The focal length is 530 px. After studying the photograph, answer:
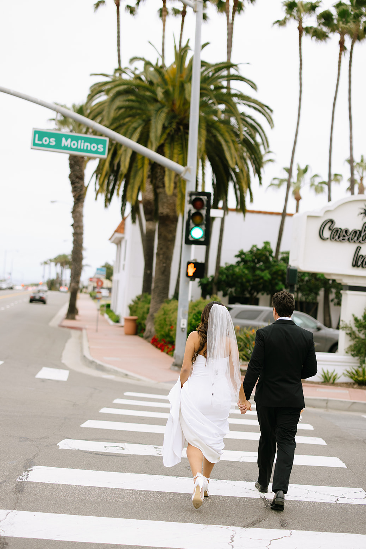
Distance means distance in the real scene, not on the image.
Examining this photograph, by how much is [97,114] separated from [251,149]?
593 cm

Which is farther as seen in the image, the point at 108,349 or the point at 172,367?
the point at 108,349

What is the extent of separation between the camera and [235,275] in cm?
2521

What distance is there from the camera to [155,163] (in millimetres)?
19509

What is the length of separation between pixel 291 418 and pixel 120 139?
331 inches

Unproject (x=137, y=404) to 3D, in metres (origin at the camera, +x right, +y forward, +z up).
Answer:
(-0.83, 9.50, -2.34)

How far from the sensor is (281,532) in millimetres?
4156

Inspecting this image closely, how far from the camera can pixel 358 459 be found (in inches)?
265

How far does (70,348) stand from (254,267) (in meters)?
10.6

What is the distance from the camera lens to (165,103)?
694 inches

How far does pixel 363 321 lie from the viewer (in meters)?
13.5

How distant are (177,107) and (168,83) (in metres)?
0.89

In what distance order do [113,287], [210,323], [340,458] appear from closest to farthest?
[210,323] → [340,458] → [113,287]

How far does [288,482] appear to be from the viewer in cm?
463

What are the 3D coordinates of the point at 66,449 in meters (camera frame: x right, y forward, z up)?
(-1.36, 6.14, -2.05)

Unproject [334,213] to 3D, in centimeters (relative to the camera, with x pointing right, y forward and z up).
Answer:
(395, 1370, 159)

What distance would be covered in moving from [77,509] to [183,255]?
9256mm

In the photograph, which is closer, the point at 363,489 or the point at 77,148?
the point at 363,489

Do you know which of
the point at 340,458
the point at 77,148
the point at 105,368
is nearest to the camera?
the point at 340,458

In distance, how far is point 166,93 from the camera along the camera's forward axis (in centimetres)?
1742

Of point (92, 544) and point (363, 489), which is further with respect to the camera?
point (363, 489)

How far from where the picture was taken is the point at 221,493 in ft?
16.5

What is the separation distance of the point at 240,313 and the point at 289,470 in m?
11.8
